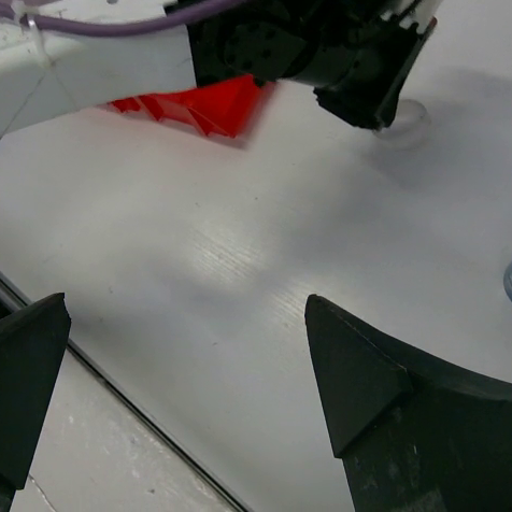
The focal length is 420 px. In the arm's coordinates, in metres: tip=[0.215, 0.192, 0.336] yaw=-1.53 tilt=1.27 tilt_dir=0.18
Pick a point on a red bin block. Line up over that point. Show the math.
Red bin block: at (198, 108)
Where the gripper would land: (326, 376)
Offset right in the picture ≈ -0.109 m
Offset up in the picture ≈ 0.306 m
Picture right, in the arm's axes = (cos(yaw), sin(yaw)) = (cos(-1.53), sin(-1.53)) = (0.041, -0.999)
Picture up, in the arm's axes = (-sin(yaw), cos(yaw)) = (0.999, 0.041)
Move = offset right × picture right + offset up × picture up = -0.109 × (0.041, -0.999) + 0.306 × (0.999, 0.041) = (0.301, 0.121) m
New position = tip + move = (0.215, 0.192) + (0.301, 0.121) = (0.516, 0.313) m
Length of the move = √(0.301² + 0.121²) = 0.324 m
Lined up already (within 0.02 m)? 0.324 ≥ 0.02, so no
